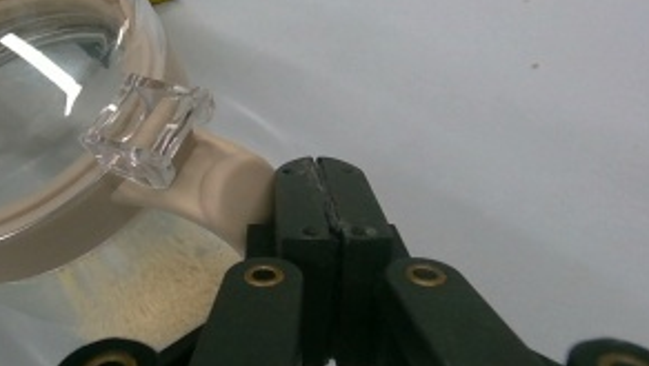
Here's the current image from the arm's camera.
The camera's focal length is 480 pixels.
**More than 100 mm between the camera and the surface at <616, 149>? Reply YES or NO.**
YES.

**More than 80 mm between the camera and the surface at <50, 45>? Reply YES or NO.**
YES.

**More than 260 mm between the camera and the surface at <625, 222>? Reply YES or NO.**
NO.

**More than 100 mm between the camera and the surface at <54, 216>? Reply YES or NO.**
NO.

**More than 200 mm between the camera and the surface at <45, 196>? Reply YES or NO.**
NO.

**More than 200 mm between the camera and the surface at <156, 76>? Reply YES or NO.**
NO.

